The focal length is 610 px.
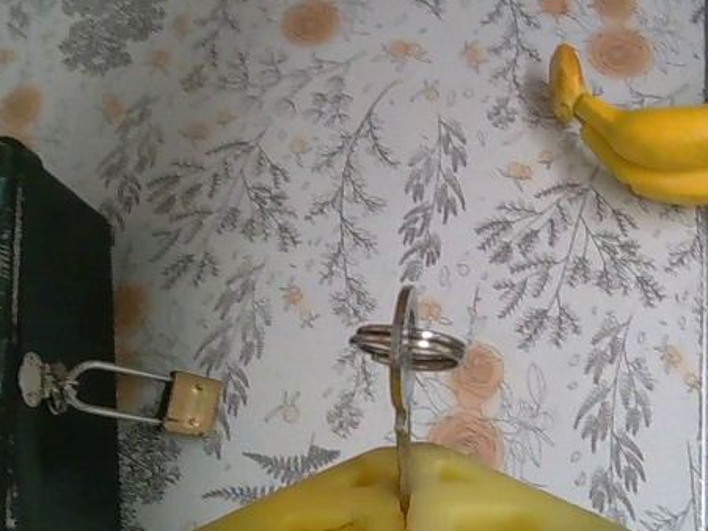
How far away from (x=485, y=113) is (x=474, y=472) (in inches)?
12.53

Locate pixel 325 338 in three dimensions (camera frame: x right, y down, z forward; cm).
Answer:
(-1.5, 3.9, 33.3)

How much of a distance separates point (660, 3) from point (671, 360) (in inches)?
9.23

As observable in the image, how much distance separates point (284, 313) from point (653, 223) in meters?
0.210

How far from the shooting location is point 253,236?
1.187 ft

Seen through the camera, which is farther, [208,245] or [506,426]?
[208,245]

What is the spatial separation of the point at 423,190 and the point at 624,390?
0.505ft

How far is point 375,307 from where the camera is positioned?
13.23 inches

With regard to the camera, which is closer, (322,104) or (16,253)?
(16,253)

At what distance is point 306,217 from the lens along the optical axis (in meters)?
0.361

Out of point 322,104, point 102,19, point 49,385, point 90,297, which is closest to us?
point 49,385

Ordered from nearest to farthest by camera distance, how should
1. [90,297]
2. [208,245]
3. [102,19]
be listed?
1. [90,297]
2. [208,245]
3. [102,19]

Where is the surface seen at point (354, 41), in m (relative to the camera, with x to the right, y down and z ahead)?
(0.000, -0.148, 0.403)

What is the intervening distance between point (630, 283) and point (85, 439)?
0.933ft

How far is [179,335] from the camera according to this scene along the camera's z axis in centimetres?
34.7

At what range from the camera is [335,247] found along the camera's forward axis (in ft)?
1.154

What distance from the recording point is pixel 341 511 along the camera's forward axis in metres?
0.072

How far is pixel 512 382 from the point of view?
31.0cm

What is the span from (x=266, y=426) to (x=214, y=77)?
0.229 meters

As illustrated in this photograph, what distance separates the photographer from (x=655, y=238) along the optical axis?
325 mm

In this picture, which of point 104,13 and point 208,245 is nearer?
point 208,245

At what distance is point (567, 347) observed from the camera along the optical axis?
12.27 inches

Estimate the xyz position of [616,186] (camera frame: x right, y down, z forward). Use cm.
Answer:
(15.0, -4.5, 33.9)
